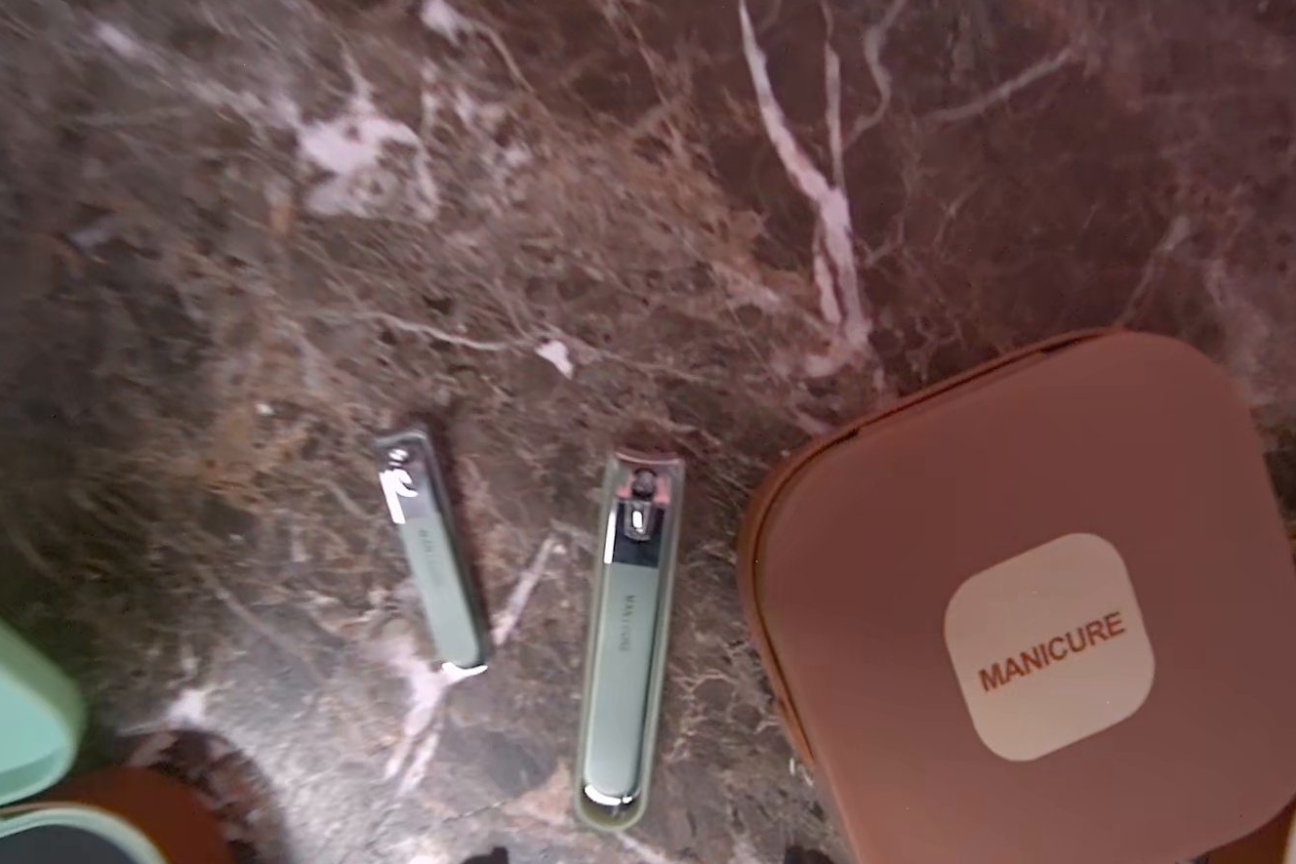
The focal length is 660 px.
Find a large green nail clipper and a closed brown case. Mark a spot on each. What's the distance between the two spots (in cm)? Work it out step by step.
Large green nail clipper: at (626, 637), depth ≈ 15.2 cm
Closed brown case: at (1035, 646), depth ≈ 13.7 cm
Difference across the image ≈ 8.6 cm
Depth difference = 15.2 - 13.7 = 1.5 cm
Distance = sqrt(difference across the image^2 + depth difference^2) = sqrt(8.6^2 + 1.5^2) = 8.7 cm
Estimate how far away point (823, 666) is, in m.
0.137
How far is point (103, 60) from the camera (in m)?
0.149
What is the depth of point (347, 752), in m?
0.164
